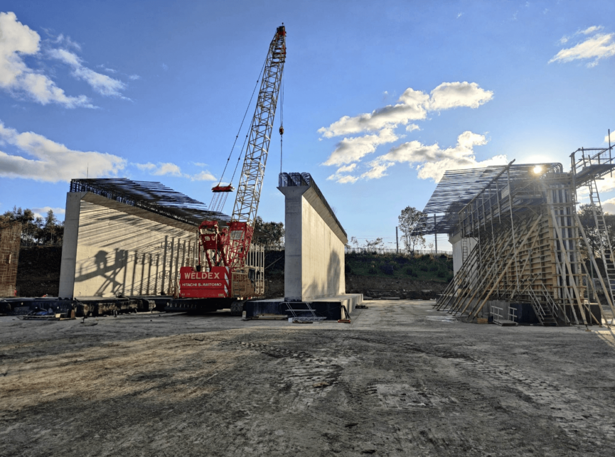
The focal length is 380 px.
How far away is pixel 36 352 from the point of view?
30.3 ft

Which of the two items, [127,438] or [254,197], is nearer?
[127,438]

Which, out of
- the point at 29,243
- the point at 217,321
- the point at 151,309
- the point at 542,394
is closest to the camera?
the point at 542,394

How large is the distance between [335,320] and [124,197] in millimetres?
16850

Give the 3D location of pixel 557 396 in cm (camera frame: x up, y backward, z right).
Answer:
(-245, -548, 364)

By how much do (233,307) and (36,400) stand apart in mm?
16722

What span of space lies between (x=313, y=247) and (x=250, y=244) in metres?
8.21

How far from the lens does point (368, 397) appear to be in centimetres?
546

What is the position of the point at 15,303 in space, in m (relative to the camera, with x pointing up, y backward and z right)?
(-4.09, -20.55, -15.98)

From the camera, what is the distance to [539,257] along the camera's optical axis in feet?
57.2

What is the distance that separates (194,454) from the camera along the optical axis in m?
3.63

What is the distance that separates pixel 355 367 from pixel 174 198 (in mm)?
21325

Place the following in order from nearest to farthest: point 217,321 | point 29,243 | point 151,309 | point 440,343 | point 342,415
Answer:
1. point 342,415
2. point 440,343
3. point 217,321
4. point 151,309
5. point 29,243

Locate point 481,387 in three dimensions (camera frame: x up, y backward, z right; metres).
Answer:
(-2.53, -5.98, 2.77)

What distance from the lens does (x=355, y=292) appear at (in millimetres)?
49188

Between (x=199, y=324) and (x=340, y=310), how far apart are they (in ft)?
21.4

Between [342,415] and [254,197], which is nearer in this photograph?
[342,415]

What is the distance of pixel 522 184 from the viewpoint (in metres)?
18.0

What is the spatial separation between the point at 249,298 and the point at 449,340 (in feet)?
52.4

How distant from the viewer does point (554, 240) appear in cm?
1622

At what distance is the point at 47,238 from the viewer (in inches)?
2714

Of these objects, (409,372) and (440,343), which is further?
(440,343)

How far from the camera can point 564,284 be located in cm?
1540
